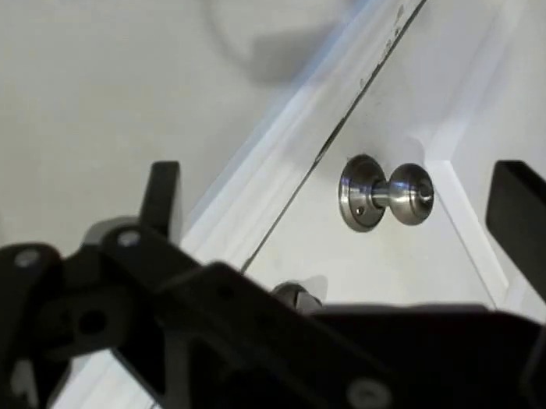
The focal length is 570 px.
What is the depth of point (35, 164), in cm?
30.8
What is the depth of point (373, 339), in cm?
9.0
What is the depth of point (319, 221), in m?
0.481
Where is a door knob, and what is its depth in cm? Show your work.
Pixel: (372, 192)
Edge pixels: (338, 193), (434, 193)
Apparent size = 434 - 338 = 96 px
True size: about 7.9 cm
Depth = focal length * true size / apparent size = 570 * 7.9 / 96 = 46.9 cm
